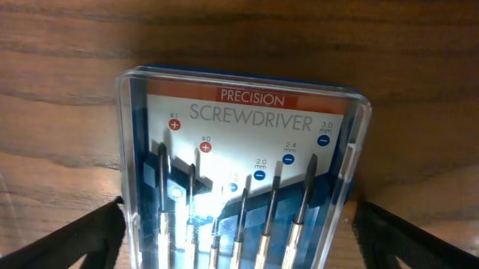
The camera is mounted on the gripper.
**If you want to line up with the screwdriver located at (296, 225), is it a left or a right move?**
right

